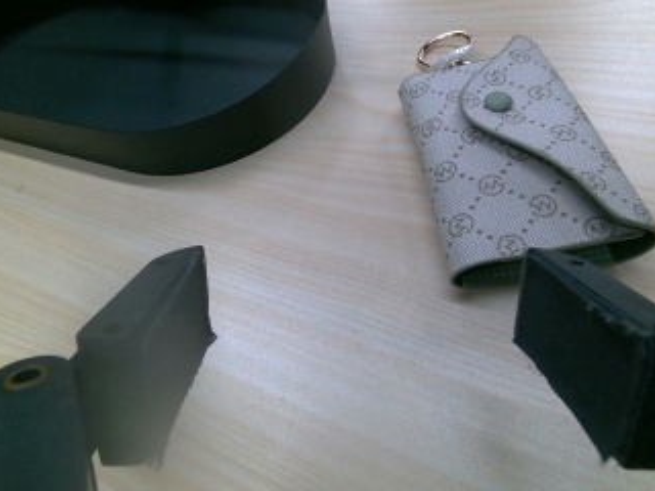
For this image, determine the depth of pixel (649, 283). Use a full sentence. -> Pixel (649, 283) is at a depth of 14.9 centimetres.
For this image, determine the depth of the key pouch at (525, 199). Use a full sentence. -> The key pouch at (525, 199) is at a depth of 15.0 centimetres.
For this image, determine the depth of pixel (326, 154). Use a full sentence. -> Pixel (326, 154) is at a depth of 20.9 centimetres.
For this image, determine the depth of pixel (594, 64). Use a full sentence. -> Pixel (594, 64) is at a depth of 21.0 centimetres.
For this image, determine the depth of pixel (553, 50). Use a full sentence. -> Pixel (553, 50) is at a depth of 22.2 centimetres.
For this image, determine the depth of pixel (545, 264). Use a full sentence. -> Pixel (545, 264) is at a depth of 8.6 centimetres.
